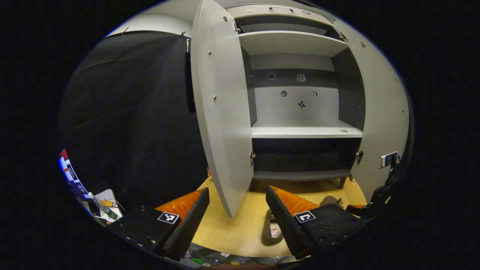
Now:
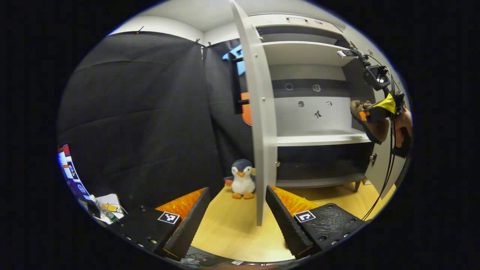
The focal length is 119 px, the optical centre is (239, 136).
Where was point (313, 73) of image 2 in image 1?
[298, 62]
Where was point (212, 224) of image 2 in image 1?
hidden
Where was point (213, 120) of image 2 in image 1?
hidden
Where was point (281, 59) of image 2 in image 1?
[262, 49]
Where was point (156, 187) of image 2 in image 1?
[146, 178]
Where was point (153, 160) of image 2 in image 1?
[141, 153]
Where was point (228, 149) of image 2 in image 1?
hidden
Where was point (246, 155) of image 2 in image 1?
hidden
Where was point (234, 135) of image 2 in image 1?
hidden
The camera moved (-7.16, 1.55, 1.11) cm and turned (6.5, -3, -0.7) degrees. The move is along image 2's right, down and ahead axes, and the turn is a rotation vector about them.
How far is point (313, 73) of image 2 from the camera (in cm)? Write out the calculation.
Match in image 1: (298, 62)
Lens distortion: too large to triangulate
Depth by eye ≈ 51.5 cm
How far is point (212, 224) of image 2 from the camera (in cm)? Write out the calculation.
Match in image 1: hidden, so can't triangulate
Depth by eye ≈ 34.6 cm
